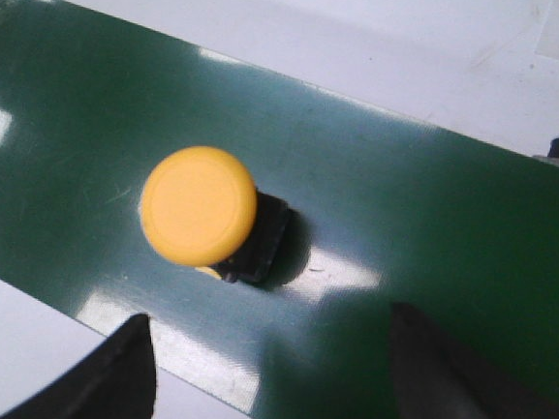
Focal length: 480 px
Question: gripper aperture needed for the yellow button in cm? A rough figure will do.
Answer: About 4 cm.

